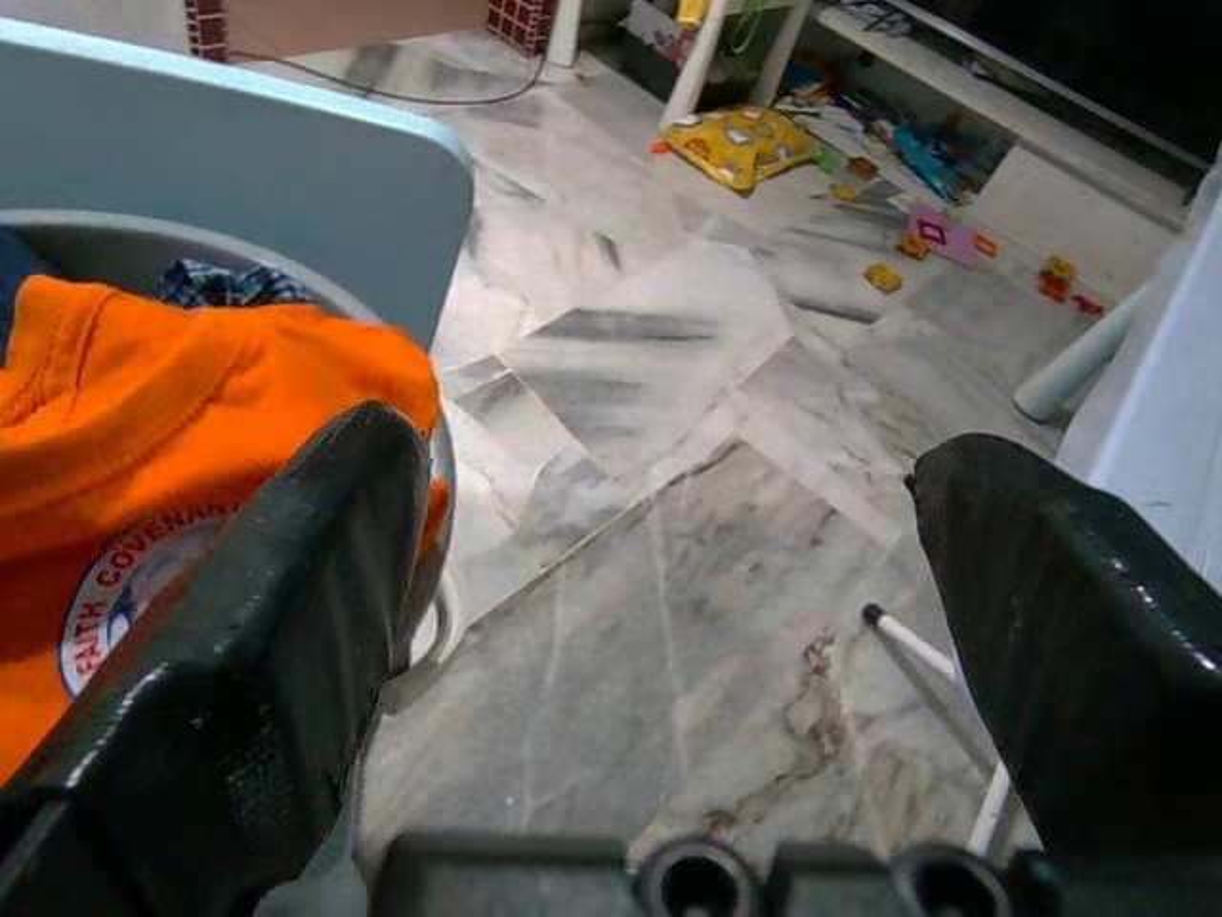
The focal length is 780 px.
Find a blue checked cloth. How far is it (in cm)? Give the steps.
Location: (193, 285)
Edge pixels: (157, 282), (298, 282)
Size in pixels = 298 - 157 = 141 px
Physical size ≈ 7.2 cm
Distance = focal length × physical size / size in pixels = 780 × 7.2 / 141 = 39.8 cm
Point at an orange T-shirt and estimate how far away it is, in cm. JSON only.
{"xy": [149, 411], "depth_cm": 22.5}
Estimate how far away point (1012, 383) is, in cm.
151.7
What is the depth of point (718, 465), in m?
1.18
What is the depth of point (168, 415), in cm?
22.9
